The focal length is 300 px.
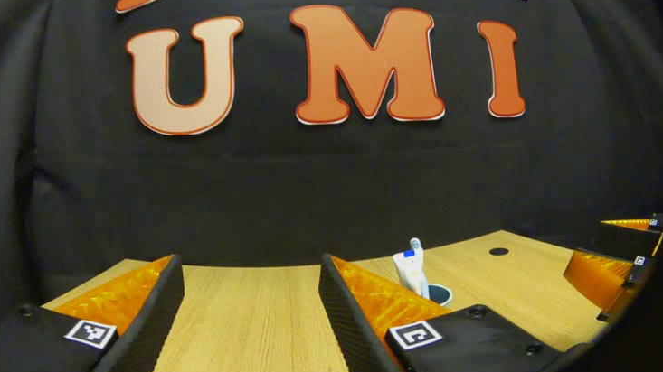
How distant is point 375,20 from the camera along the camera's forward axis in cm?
58.9

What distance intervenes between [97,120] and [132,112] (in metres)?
0.103

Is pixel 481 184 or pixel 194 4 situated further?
pixel 481 184

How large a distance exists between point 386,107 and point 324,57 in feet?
0.610

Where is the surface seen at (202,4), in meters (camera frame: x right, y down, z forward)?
(-0.276, -0.474, 0.493)

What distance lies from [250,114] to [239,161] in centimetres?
11.6

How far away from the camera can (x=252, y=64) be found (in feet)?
1.789

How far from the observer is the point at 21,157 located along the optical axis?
38.8cm

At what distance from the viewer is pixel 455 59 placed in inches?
24.12

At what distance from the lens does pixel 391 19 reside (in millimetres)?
580

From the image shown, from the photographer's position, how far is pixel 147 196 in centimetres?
55.0

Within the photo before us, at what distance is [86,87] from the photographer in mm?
467

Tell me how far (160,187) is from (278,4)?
1.810 feet

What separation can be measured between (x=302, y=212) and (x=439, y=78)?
0.473m

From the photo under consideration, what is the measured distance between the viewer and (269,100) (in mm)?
567

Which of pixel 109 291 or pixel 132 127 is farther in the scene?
pixel 132 127

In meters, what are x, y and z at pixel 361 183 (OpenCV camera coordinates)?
(0.067, -0.004, 0.644)

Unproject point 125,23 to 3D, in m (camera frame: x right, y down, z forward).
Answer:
(-0.482, -0.445, 0.458)

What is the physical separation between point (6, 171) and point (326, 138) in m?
0.766

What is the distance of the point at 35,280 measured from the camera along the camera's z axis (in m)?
0.422

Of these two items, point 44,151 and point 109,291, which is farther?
point 44,151
